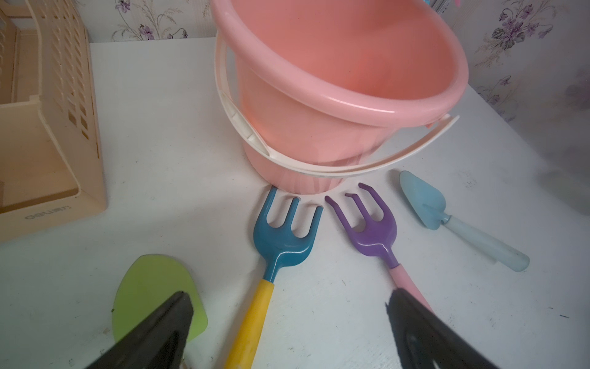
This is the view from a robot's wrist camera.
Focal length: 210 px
Q1. Left or right: which direction should I push the shovel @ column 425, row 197 to widen its gap from the photo's centre line?
A1. right

Q2. If this photo were printed mirror-reversed across a two-page spread, which page would the shovel be on, right or left?
A2. left

